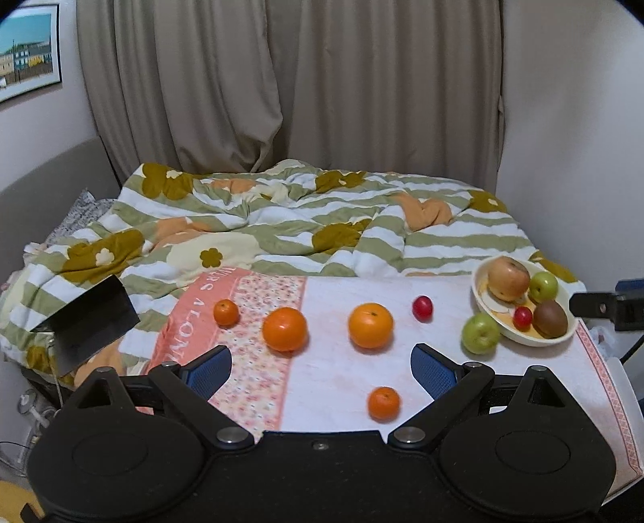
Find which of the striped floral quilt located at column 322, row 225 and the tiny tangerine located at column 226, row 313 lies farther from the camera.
striped floral quilt
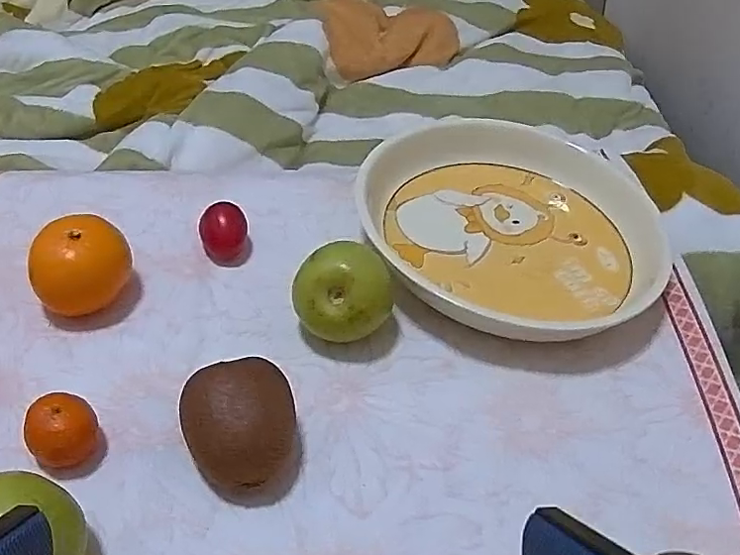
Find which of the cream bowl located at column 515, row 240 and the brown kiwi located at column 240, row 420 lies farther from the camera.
cream bowl
